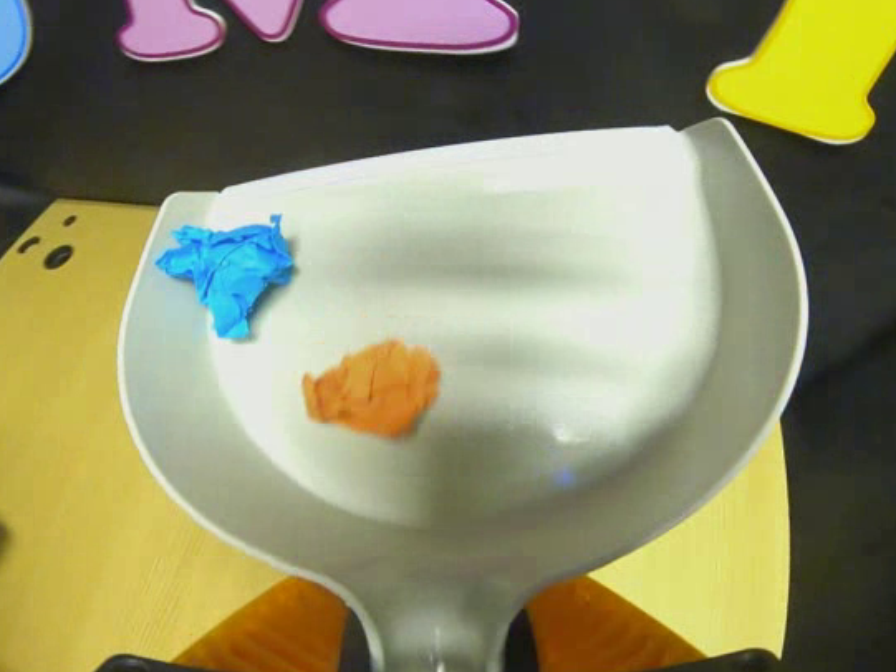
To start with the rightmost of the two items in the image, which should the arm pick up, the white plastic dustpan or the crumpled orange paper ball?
the white plastic dustpan
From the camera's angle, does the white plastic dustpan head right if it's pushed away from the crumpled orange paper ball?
yes
